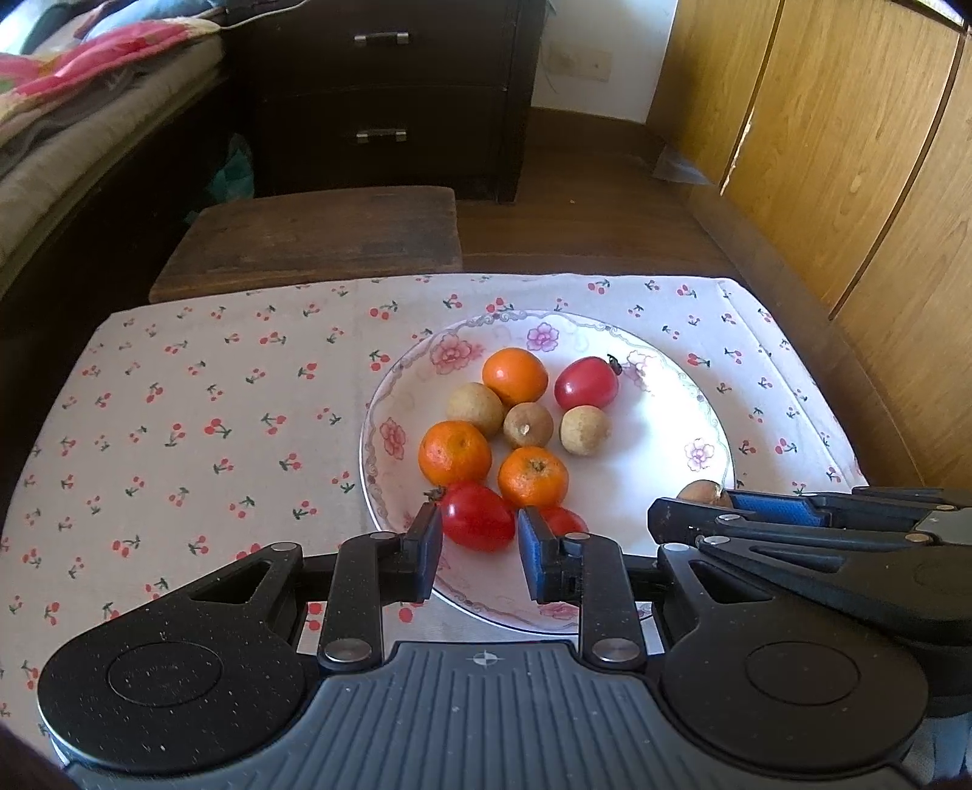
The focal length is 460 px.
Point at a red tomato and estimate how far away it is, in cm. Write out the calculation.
Location: (477, 519)
Opposite edges: (462, 545), (492, 491)
Size in the image = sqrt((492 - 462)^2 + (545 - 491)^2) = 62 px
Actual size ≈ 2.7 cm
Depth = focal length * actual size / size in the image = 460 * 2.7 / 62 = 20.0 cm
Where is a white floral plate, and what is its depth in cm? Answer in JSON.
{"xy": [666, 442], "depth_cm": 24.0}
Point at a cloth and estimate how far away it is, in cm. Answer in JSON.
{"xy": [200, 434], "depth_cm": 23.4}
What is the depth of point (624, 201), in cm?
98.3
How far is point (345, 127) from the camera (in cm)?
69.8
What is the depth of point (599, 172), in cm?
107.2
